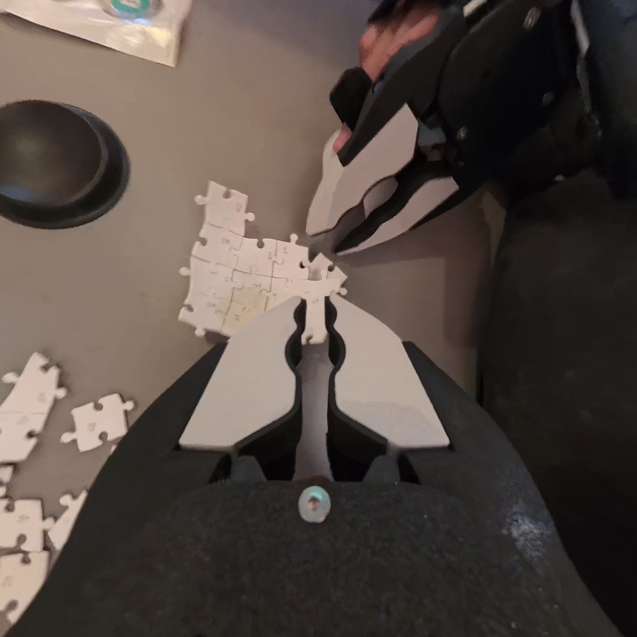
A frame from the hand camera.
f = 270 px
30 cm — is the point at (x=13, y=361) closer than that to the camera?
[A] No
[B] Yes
[B] Yes
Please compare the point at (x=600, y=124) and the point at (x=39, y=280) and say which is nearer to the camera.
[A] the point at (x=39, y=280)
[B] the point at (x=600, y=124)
[B] the point at (x=600, y=124)
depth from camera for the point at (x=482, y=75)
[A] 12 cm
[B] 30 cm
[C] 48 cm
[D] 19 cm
[A] 12 cm
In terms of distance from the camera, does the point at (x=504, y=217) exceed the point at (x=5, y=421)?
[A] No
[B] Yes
[B] Yes
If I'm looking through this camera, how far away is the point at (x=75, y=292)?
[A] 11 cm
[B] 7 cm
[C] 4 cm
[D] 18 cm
[D] 18 cm
